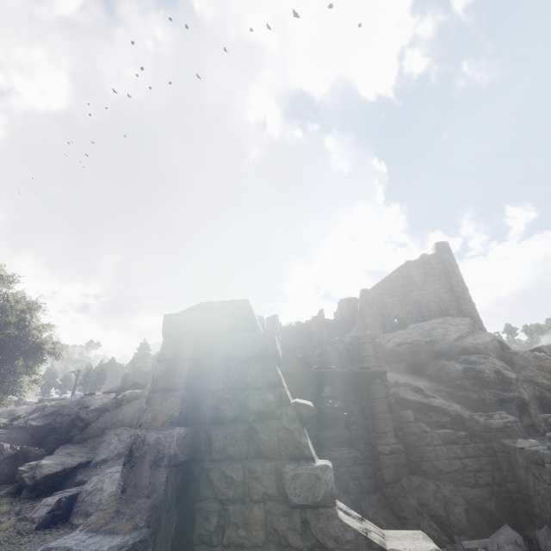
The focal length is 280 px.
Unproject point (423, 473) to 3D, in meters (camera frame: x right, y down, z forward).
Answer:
(6.08, 8.14, 11.35)

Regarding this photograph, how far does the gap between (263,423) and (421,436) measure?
439 inches

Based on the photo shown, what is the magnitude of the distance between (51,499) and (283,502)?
47.4ft

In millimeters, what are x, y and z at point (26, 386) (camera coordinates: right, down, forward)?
(-18758, 8326, 20734)

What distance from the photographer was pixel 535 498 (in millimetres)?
9602

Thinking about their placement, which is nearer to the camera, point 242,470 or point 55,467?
point 242,470

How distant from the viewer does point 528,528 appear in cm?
976

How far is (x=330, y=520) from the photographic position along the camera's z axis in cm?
354

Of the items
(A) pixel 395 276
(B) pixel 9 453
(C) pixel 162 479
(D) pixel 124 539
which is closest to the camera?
(D) pixel 124 539

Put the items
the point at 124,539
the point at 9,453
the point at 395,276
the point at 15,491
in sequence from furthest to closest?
the point at 395,276 > the point at 9,453 > the point at 15,491 > the point at 124,539

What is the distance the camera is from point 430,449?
11.6 metres

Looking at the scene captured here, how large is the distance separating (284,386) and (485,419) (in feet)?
41.9

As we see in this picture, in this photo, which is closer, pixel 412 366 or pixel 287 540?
pixel 287 540

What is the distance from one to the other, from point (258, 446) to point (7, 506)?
1703cm

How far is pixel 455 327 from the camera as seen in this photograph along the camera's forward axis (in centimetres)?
2125

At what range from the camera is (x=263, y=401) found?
4.31 m

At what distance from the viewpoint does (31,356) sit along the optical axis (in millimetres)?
19891

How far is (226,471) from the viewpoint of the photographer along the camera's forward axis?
13.0ft

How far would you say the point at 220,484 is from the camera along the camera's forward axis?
3900 millimetres

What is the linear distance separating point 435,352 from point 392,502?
12775 millimetres

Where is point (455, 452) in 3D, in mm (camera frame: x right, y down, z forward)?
(7468, 7360, 11461)

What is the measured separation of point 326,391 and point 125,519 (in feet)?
48.8

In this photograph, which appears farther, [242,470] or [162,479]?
[242,470]
